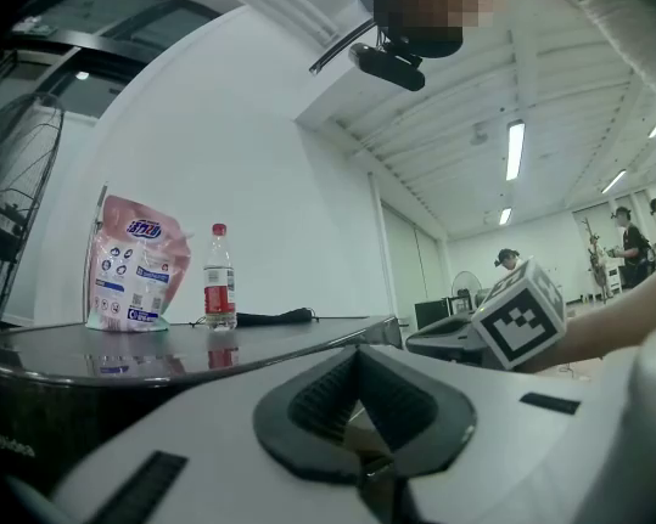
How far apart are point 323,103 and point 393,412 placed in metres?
1.76

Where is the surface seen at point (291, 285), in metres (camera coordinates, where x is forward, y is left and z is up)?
(1.056, 0.211, -0.134)

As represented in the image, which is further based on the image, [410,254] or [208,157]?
[410,254]

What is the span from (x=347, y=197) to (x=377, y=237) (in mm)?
579

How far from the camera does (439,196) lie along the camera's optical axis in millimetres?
3015

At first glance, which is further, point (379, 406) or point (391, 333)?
point (391, 333)

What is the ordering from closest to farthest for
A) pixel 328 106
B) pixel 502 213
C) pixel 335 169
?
pixel 328 106, pixel 335 169, pixel 502 213

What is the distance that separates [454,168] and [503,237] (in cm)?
298.1

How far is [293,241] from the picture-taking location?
113.1 centimetres

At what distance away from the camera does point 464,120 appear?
1376mm

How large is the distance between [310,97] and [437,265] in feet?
14.27

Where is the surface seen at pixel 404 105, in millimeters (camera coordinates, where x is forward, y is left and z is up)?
(1360, -723, 1575)

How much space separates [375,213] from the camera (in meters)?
2.03

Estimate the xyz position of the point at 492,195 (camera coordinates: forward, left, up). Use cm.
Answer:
(272.5, -333.7, 136.3)

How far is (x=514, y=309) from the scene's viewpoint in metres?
0.10

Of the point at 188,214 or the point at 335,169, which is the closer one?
the point at 188,214

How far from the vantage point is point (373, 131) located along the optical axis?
5.754 feet

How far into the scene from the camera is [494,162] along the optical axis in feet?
6.18

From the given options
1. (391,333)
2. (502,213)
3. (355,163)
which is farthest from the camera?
(502,213)

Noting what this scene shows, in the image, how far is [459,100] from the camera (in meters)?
1.15

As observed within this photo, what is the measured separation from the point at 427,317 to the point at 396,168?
2136mm

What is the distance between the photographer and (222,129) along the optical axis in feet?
2.85

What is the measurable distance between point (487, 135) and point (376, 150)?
1.30 m
